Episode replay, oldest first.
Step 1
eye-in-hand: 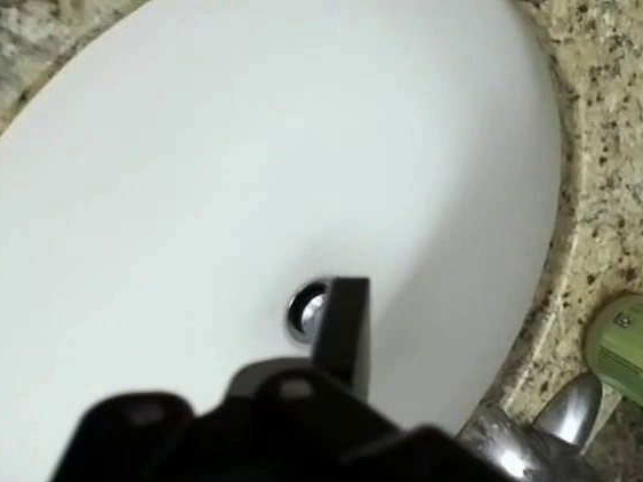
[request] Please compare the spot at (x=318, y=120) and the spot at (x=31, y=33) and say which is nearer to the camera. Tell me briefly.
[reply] Pretty sure it's the spot at (x=31, y=33).
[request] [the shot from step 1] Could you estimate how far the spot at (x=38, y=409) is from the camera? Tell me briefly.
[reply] I'd say 420mm.
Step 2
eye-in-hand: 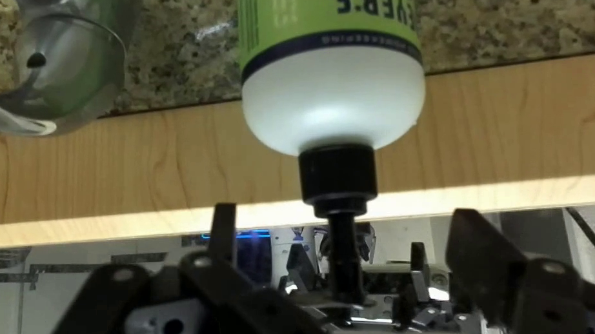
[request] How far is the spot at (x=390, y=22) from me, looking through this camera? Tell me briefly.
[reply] 164mm or so.
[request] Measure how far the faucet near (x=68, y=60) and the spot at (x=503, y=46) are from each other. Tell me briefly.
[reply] My estimate is 201mm.
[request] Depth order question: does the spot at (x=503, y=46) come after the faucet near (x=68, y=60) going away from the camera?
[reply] yep
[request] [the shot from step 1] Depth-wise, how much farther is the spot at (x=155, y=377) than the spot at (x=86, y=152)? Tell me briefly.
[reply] About 76mm.
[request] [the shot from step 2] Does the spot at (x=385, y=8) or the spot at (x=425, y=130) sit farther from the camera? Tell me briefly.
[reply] The spot at (x=425, y=130) lies farther out.
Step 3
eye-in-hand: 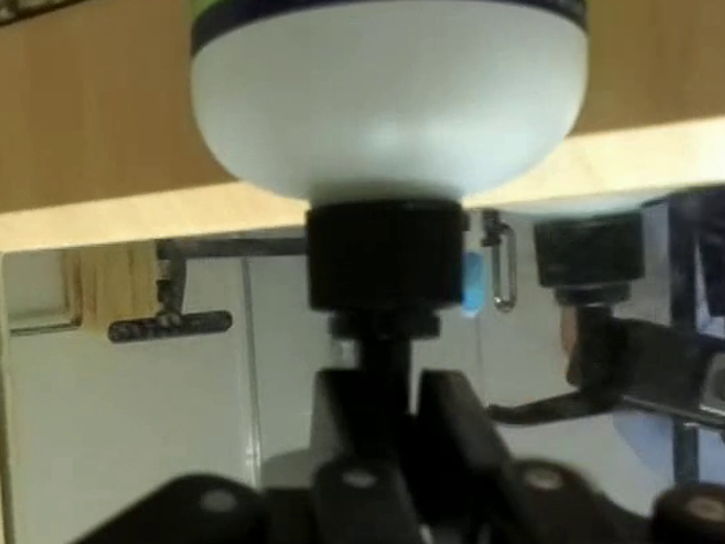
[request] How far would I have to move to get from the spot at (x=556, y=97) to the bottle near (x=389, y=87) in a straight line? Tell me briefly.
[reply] The distance is about 30mm.
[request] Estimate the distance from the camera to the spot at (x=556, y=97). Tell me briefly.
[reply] The camera is 169mm from the spot at (x=556, y=97).
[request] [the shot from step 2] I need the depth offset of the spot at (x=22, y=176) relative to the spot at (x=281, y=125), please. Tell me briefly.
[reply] The gap is 87mm.
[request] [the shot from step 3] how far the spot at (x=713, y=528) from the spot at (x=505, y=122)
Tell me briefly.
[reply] They're about 71mm apart.
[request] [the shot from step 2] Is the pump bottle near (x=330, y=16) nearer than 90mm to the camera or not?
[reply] nope
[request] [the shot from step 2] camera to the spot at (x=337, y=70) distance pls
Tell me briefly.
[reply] Somewhere near 157mm.
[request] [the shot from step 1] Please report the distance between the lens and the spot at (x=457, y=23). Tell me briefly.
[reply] The depth is 450mm.
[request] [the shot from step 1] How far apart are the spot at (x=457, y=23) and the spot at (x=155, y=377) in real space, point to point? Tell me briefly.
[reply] Just about 246mm.
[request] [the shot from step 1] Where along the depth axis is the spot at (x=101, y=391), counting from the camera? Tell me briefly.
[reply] 435mm from the camera.
